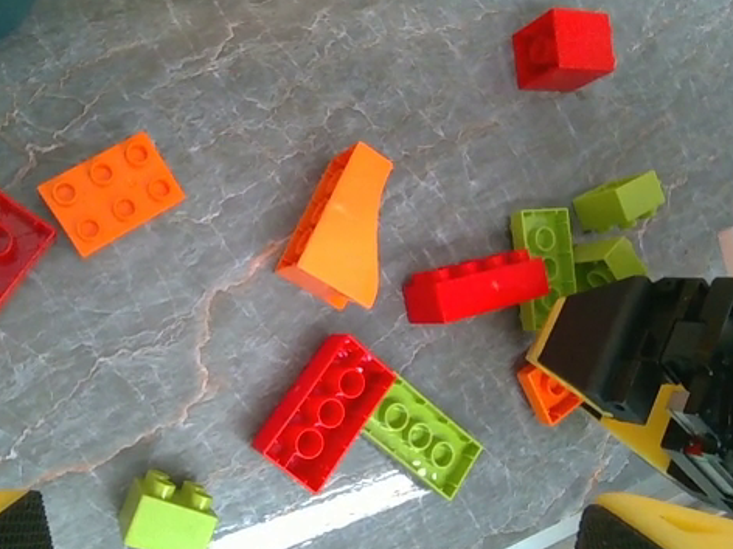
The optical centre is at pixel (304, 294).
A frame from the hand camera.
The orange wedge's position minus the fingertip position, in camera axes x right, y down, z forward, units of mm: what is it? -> 14, -63, 166
